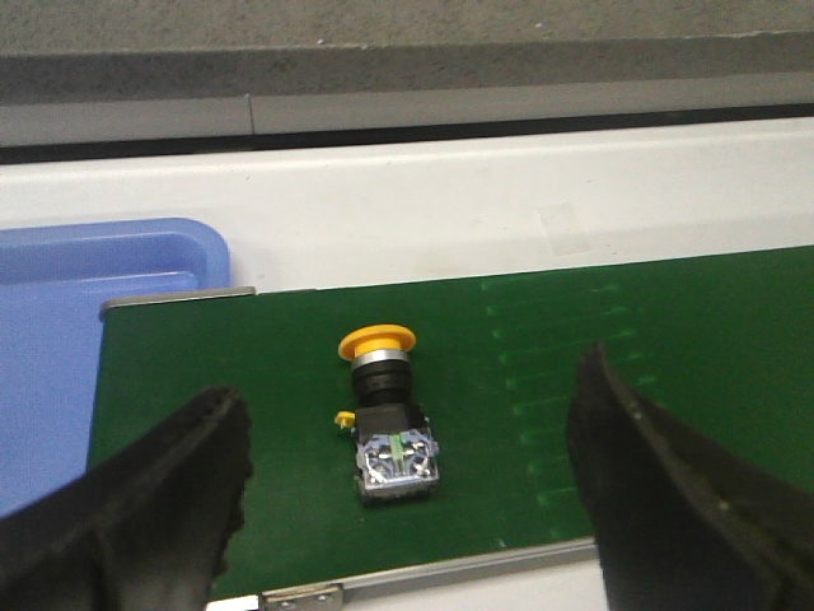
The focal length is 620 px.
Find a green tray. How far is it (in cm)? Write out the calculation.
Pixel: (710, 334)
Edges: (446, 282), (470, 554)
Apparent size = √((470 - 446)² + (554 - 282)²) = 273 px
Physical size ≈ 14.3 cm
Depth = focal length · physical size / apparent size = 620 · 14.3 / 273 = 32.5 cm
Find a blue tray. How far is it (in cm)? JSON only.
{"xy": [60, 273], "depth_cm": 40.3}
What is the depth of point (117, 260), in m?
0.405
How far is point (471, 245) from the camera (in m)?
0.464
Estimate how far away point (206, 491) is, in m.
0.093
